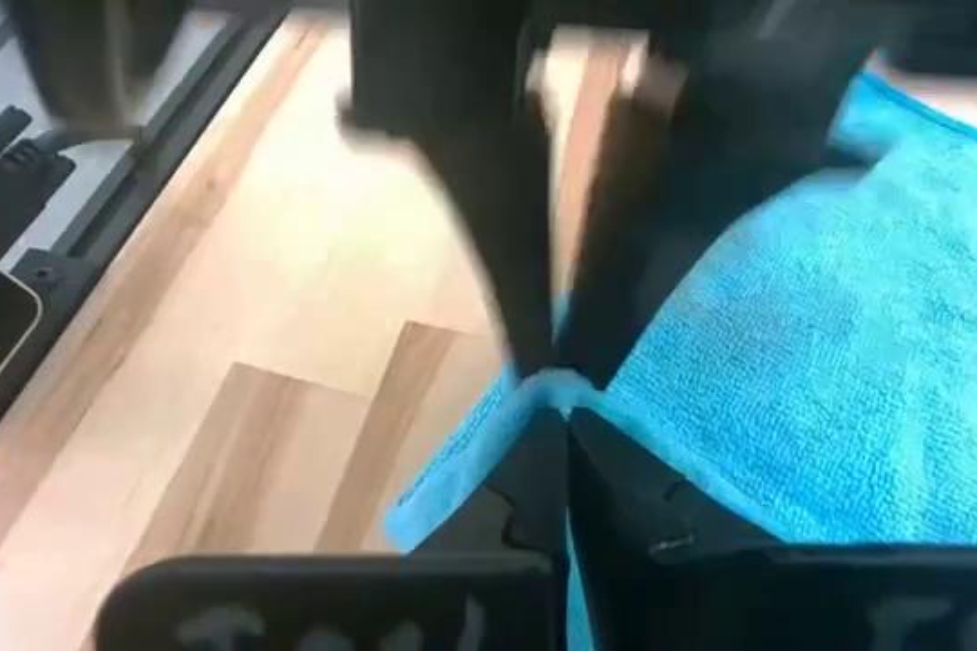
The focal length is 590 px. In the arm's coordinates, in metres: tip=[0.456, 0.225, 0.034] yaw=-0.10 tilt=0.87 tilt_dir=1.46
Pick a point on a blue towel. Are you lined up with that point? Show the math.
Blue towel: at (849, 380)
Where the gripper would land, going straight down: (543, 489)
Gap right in the image ≈ 0.087 m
Gap up in the image ≈ 0.029 m
Image right, in the arm's axes = (cos(yaw), sin(yaw)) = (cos(-0.10), sin(-0.10)) = (0.995, -0.100)
Image up, in the arm's axes = (-sin(yaw), cos(yaw)) = (0.100, 0.995)
Move = gap right * image right + gap up * image up = 0.087 * (0.995, -0.100) + 0.029 * (0.100, 0.995) = (0.089, 0.020) m
New position = tip + move = (0.456, 0.225) + (0.089, 0.020) = (0.545, 0.245) m
Length of the move = sqrt(0.089^2 + 0.020^2) = 0.091 m
Lined up (within 0.02 m)? 0.091 >= 0.02, so no
